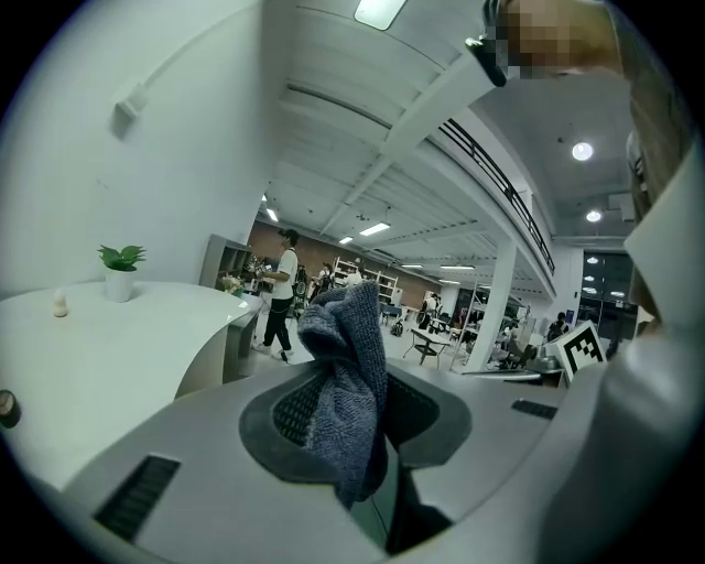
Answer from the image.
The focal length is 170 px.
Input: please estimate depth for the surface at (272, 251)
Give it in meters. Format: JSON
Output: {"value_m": 4.83}
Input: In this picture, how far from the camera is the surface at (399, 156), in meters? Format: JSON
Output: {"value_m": 1.48}
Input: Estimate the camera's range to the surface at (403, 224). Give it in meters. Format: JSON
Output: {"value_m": 3.72}
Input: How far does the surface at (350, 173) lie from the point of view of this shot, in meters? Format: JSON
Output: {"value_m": 2.39}
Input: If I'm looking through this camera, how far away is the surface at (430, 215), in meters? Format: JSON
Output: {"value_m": 2.96}
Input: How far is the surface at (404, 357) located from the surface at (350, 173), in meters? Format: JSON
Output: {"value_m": 3.73}
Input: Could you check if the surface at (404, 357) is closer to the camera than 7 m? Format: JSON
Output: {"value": true}
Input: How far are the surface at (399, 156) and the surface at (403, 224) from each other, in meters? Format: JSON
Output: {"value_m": 2.35}
